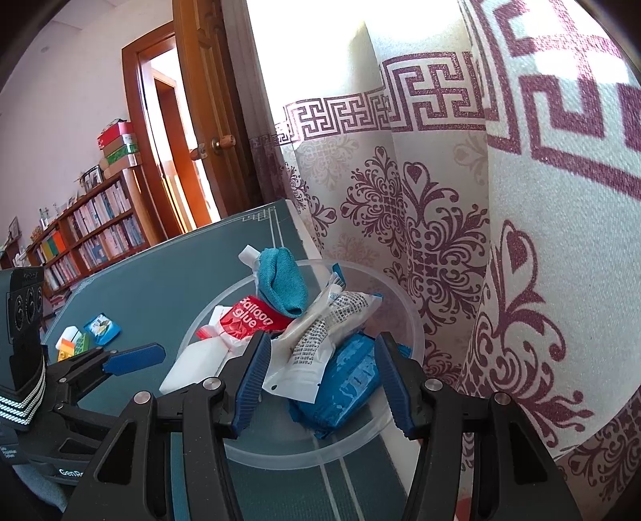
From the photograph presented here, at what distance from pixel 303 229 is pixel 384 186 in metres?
0.21

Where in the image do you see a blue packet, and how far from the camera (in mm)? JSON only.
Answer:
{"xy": [353, 380], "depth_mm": 164}

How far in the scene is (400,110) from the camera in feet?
0.40

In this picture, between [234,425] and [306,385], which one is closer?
[234,425]

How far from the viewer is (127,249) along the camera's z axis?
1325 millimetres

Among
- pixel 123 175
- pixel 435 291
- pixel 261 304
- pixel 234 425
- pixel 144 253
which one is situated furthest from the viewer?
pixel 123 175

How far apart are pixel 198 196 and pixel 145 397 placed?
2.76 m

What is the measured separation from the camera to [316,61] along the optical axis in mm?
215

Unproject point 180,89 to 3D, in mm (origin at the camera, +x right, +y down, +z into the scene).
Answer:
(-1602, -2066, 1880)

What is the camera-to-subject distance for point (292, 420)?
0.17 meters

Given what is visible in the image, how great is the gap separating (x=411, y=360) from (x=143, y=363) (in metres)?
0.21

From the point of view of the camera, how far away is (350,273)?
27.0 cm

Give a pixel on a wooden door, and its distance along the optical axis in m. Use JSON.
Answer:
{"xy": [200, 132], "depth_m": 0.672}

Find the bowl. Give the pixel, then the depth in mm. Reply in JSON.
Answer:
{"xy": [400, 316], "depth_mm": 210}

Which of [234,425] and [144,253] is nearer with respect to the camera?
[234,425]

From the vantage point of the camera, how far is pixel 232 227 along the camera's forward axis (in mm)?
550

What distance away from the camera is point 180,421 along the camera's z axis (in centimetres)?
6.1

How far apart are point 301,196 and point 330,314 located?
0.36 m

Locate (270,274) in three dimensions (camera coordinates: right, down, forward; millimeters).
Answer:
(-40, 2, 192)

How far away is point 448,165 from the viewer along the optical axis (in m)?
0.12
